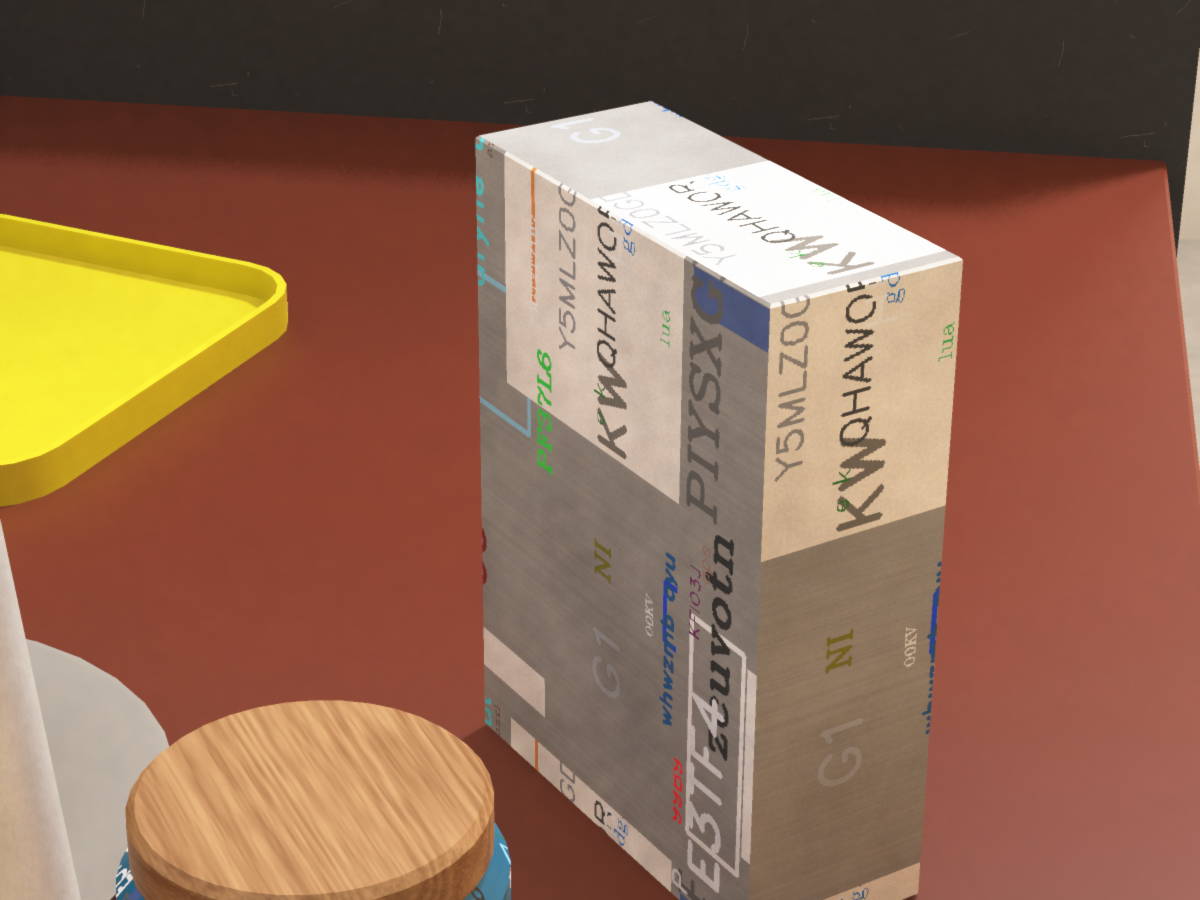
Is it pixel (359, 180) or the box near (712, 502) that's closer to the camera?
The box near (712, 502) sits closer.
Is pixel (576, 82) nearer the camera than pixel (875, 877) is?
Nope
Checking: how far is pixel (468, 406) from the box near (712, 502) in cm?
~37.5 centimeters
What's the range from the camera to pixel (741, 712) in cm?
About 70.1 centimeters.
